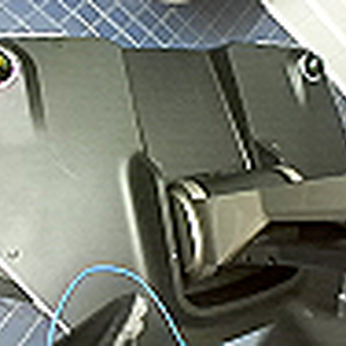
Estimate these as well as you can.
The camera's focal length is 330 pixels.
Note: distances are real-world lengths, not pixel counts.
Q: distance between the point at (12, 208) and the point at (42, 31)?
Approximately 51.8 cm.
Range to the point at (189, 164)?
Approximately 51.5 cm.
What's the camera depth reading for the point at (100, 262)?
Approximately 39.7 cm.
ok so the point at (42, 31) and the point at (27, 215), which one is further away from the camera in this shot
The point at (42, 31).
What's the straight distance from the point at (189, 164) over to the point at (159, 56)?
Approximately 20.4 cm.
